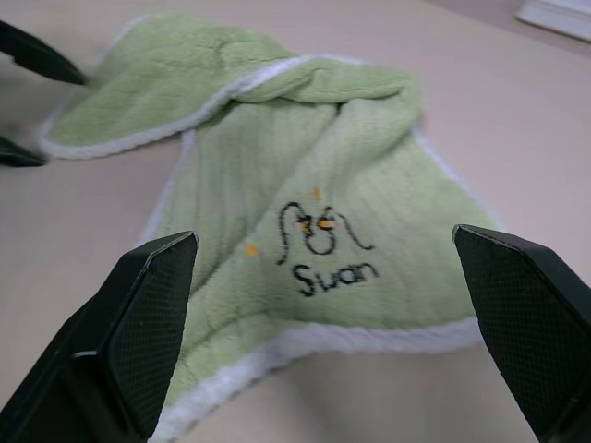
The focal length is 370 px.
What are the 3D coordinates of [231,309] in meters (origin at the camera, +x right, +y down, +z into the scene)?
(-0.026, 0.039, 0.158)

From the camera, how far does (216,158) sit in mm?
223

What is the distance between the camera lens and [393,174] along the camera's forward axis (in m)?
0.214

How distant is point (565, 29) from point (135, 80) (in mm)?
402

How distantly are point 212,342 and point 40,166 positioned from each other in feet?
0.574

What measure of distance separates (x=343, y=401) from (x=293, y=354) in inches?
1.00

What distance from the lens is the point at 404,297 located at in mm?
161

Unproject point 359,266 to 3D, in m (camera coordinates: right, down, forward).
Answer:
(0.032, 0.022, 0.172)

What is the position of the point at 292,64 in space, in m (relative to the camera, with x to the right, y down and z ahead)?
(0.001, -0.110, 0.256)

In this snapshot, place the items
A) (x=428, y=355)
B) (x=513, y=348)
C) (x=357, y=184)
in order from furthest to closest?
(x=357, y=184) > (x=428, y=355) > (x=513, y=348)

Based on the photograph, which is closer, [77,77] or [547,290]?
[547,290]

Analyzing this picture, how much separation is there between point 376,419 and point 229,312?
7.1cm

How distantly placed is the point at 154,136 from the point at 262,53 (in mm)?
128

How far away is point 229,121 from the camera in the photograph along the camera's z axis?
0.246m

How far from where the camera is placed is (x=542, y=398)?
66 mm

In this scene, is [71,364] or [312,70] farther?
[312,70]

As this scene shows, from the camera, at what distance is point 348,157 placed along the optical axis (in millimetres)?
220

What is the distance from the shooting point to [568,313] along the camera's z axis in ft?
0.199

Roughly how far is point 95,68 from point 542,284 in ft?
1.132

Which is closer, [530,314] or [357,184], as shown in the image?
[530,314]

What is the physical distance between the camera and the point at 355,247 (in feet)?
0.586

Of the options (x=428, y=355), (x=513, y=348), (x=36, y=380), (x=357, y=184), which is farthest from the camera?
(x=357, y=184)

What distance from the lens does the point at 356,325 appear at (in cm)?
15.3
